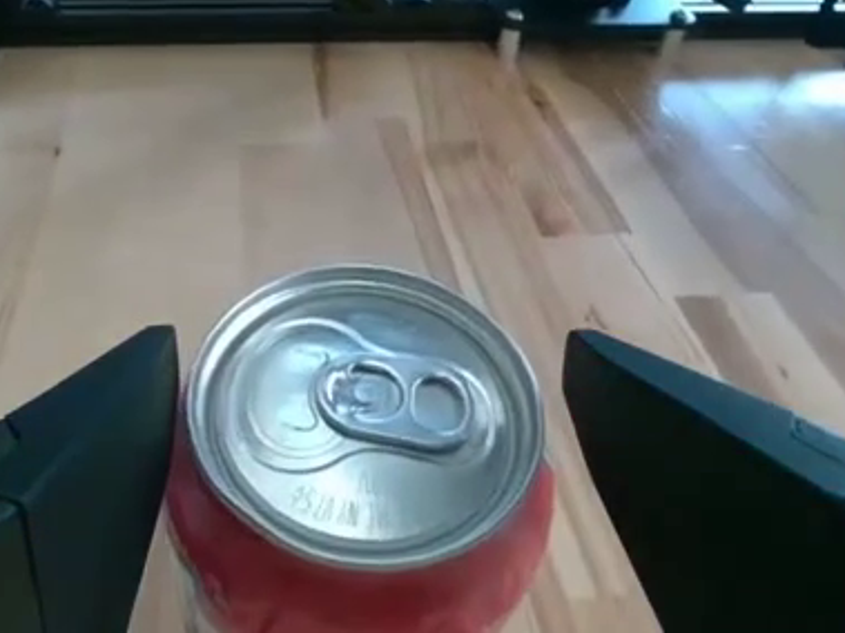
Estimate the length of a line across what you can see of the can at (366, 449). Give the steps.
Actual size ≈ 4.9 cm
Opposite edges: (175, 449), (542, 449)
Apparent size = 542 − 175 = 367 px
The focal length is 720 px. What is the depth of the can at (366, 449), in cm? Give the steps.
Depth = focal length × actual size ÷ apparent size = 720 × 4.9 ÷ 367 = 9.6 cm
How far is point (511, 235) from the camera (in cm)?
32.3
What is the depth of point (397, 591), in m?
0.086
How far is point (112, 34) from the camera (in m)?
0.429
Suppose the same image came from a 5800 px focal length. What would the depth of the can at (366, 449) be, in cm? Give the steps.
Depth = focal length × actual size ÷ apparent size = 5800 × 4.9 ÷ 367 = 77.4 cm
